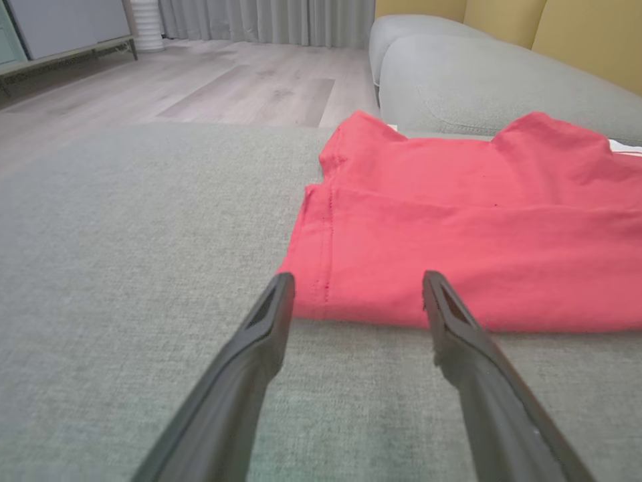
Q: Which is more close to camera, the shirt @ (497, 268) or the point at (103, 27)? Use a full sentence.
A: From the camera's viewpoint, the closer of the shirt @ (497, 268) and the point at (103, 27) is the shirt @ (497, 268).
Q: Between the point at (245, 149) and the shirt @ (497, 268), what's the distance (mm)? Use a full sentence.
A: Taking depth into account, the point at (245, 149) and the shirt @ (497, 268) are 239 mm apart.
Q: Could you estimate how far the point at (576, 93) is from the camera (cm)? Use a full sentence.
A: The range from the camera to the point at (576, 93) is 57.3 cm.
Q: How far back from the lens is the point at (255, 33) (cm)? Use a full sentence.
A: The point at (255, 33) lies at roughly 327.5 cm from the camera.
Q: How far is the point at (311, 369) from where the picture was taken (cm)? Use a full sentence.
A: Looking through the camera, the point at (311, 369) is about 13.1 cm away.
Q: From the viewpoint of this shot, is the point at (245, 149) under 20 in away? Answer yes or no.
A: yes
